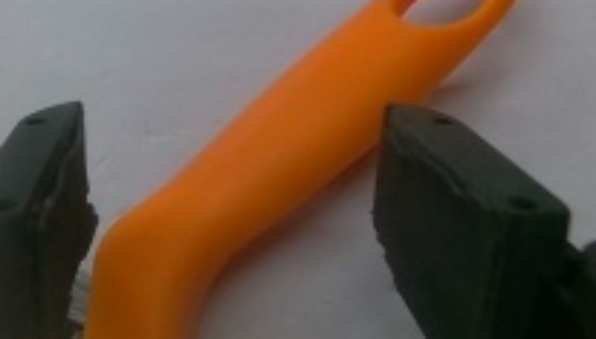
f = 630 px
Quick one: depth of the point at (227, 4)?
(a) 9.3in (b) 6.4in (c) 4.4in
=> b
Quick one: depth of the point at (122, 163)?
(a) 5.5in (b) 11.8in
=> a
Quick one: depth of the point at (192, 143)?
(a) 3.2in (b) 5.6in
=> b
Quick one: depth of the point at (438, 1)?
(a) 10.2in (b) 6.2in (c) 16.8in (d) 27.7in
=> b
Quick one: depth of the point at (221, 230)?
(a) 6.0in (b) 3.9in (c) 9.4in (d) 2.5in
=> b
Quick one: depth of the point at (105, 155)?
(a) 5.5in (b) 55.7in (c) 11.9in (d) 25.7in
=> a
